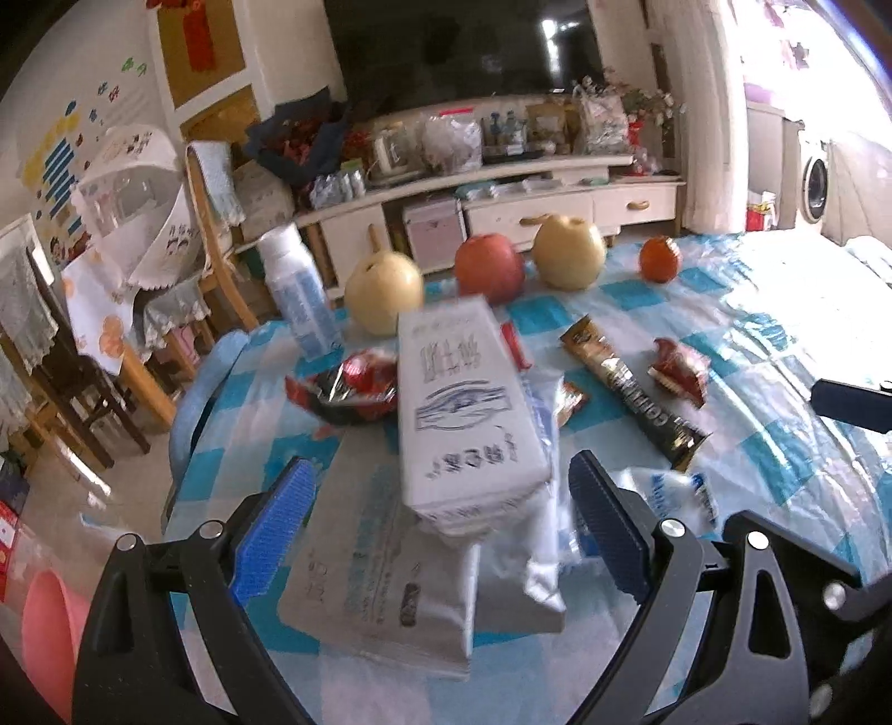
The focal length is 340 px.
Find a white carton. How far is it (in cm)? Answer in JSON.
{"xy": [466, 407], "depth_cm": 13.7}
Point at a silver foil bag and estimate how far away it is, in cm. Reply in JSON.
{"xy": [385, 580], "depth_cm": 11.6}
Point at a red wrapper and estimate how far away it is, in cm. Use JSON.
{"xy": [349, 385], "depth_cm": 17.3}
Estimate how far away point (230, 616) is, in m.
0.041
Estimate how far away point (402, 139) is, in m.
1.133
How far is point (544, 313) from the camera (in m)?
0.318
